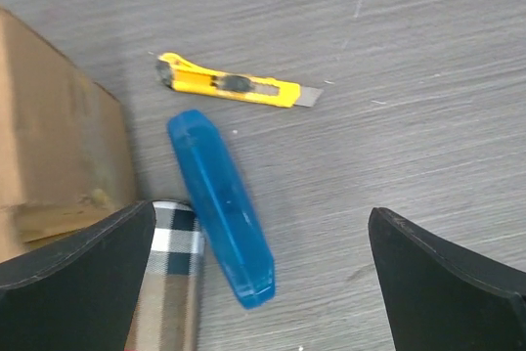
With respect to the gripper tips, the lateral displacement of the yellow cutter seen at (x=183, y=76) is seven centimetres left.
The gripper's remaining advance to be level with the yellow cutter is nineteen centimetres.
